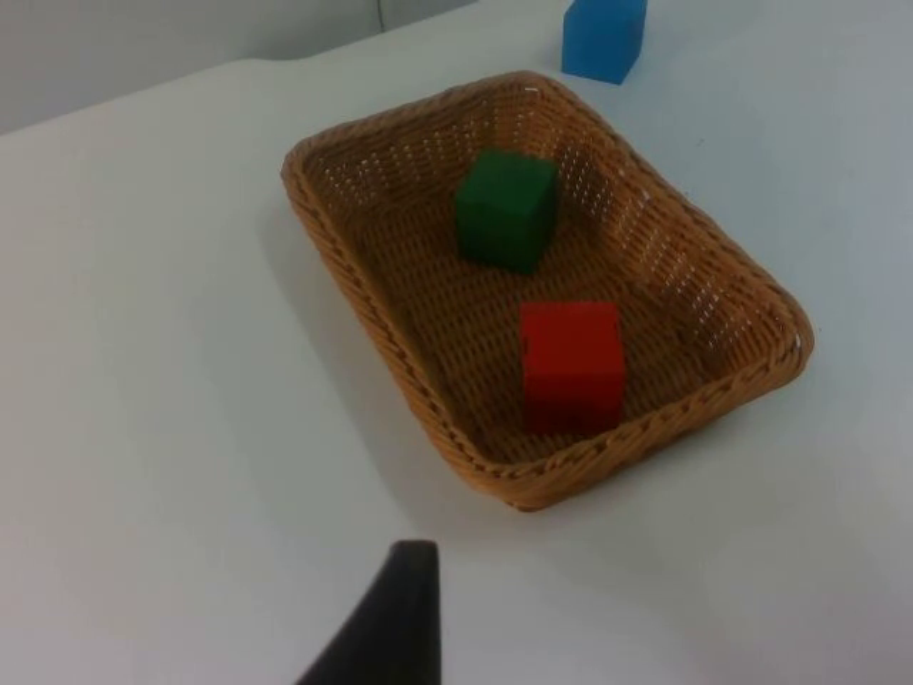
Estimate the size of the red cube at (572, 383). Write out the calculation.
Physical span ≈ 6.7 cm
Edges: (572, 303), (572, 433)
Span in the image = 433 − 303 = 130 px
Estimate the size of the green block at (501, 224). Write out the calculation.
Physical span ≈ 6.7 cm
Edges: (491, 264), (519, 155)
Span in the image = √((519 − 491)² + (264 − 155)²) = 113 px
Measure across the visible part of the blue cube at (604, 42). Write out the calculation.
Physical span ≈ 6.0 cm
Edges: (564, 42), (641, 42)
Span in the image = 641 − 564 = 77 px
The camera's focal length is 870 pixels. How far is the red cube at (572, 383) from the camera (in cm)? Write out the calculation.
Distance = focal length × physical span ÷ span in the image = 870 × 6.7 ÷ 130 = 44.8 cm
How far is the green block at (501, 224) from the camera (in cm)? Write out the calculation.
Distance = focal length × physical span ÷ span in the image = 870 × 6.7 ÷ 113 = 51.6 cm
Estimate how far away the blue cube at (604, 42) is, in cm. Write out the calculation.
Distance = focal length × physical span ÷ span in the image = 870 × 6.0 ÷ 77 = 67.8 cm
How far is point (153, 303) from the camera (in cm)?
55.0
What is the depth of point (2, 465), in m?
0.476
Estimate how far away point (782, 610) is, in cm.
40.6
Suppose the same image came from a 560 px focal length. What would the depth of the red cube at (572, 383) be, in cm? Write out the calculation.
Distance = focal length × physical span ÷ span in the image = 560 × 6.7 ÷ 130 = 28.9 cm
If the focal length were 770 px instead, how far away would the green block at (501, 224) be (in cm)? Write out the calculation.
Distance = focal length × physical span ÷ span in the image = 770 × 6.7 ÷ 113 = 45.7 cm
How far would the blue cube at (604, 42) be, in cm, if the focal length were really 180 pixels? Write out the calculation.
Distance = focal length × physical span ÷ span in the image = 180 × 6.0 ÷ 77 = 14.0 cm
